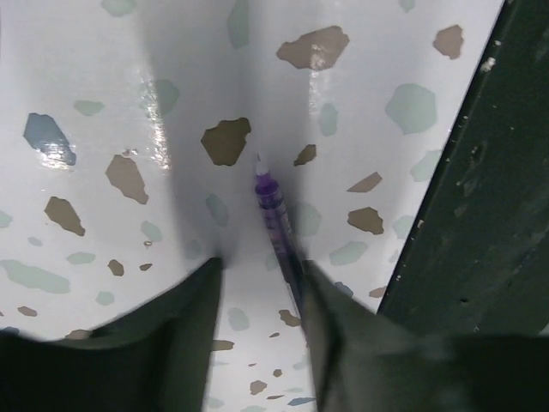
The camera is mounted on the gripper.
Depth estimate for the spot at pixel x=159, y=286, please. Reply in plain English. Seen from the camera, the spot at pixel x=159, y=286 lies at a depth of 15.6 cm.
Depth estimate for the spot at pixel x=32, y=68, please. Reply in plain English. Seen from the camera, the spot at pixel x=32, y=68 lies at a depth of 9.4 cm.
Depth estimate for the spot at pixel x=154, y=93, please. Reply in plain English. Seen from the camera, the spot at pixel x=154, y=93 lies at a depth of 10.2 cm.
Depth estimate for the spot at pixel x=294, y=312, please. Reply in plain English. Seen from the camera, the spot at pixel x=294, y=312 lies at a depth of 17.9 cm.
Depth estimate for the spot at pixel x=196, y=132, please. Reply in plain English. Seen from the camera, the spot at pixel x=196, y=132 lies at a depth of 11.1 cm.
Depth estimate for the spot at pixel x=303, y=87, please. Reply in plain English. Seen from the camera, the spot at pixel x=303, y=87 lies at a depth of 10.6 cm.
